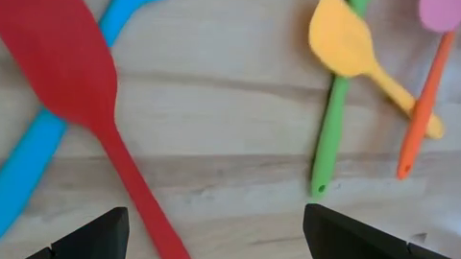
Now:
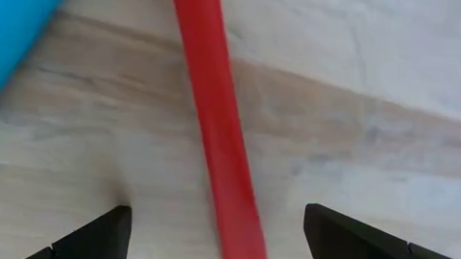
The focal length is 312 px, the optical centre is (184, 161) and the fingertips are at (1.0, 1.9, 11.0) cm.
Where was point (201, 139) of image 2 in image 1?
[129, 197]
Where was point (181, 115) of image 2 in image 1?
[113, 189]
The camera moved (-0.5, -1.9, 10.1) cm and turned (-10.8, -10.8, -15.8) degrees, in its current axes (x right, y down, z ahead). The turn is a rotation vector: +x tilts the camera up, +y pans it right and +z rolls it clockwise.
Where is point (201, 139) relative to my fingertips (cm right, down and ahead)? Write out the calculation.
Same point in image 1: (129, 197)
Lens distortion: too large to triangulate
Depth by eye ≈ 10.3 cm
Right of the camera = (x − centre x) × depth / focal length = (201 − 184) × 10.3 / 312 = 0.6 cm
Down from the camera = (y − centre y) × depth / focal length = (139 − 161) × 10.3 / 312 = -0.7 cm
From the fingertips = (right, down, depth) − fingertips = (0.6, -0.7, 10.3) − (1.0, 1.9, 11.0) = (-0.4, -2.6, -0.7) cm
Between the fingers? no
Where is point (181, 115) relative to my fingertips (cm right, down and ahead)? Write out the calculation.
Same point in image 1: (113, 189)
Lens distortion: small
Without the rotation = (113, 189) rotated by (10.8, 10.8, 15.8) degrees = (175, 119)
Parallax in x = 175 − 181 = -6 px, too small to triangulate
Depth by eye ≈ 9.8 cm
Right of the camera = (x − centre x) × depth / focal length = (181 − 184) × 9.8 / 312 = -0.1 cm
Down from the camera = (y − centre y) × depth / focal length = (115 − 161) × 9.8 / 312 = -1.4 cm
From the fingertips = (right, down, depth) − fingertips = (-0.1, -1.4, 9.8) − (1.0, 1.9, 11.0) = (-1.1, -3.3, -1.2) cm
Between the fingers? no
